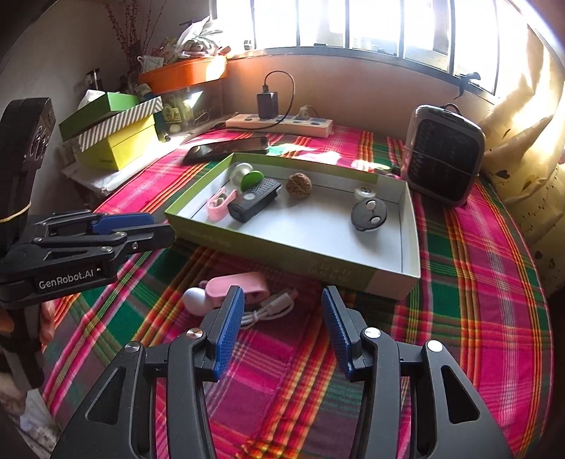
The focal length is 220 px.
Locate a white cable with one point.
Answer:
(281, 303)

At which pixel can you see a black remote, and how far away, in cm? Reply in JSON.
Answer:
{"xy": [255, 200], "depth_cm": 23.0}

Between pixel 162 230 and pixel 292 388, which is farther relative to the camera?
pixel 162 230

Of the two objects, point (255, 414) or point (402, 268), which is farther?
point (402, 268)

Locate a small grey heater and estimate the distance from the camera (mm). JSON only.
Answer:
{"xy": [443, 155], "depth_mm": 215}

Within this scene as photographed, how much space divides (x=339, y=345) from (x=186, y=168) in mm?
369

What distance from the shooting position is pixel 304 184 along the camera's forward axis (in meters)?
0.25

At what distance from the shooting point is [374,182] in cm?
24.6

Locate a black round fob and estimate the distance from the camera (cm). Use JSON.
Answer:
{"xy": [369, 214], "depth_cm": 21.7}

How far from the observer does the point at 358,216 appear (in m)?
0.22

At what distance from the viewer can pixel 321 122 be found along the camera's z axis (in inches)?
17.12

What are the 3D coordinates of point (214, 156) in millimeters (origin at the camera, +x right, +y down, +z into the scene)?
(-119, -144, 356)

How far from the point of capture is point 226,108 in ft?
2.08

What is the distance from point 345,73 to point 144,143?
54.8 centimetres

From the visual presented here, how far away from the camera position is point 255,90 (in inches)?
22.11

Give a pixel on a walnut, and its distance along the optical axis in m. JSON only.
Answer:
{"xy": [298, 185], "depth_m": 0.248}

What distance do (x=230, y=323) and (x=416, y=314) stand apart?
0.16 meters

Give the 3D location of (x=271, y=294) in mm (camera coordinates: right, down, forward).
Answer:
(-8, 48, 175)

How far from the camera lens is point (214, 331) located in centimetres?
7.6

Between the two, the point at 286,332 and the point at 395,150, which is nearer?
the point at 286,332

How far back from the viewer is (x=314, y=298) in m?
0.17

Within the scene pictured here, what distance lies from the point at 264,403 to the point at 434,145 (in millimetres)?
334
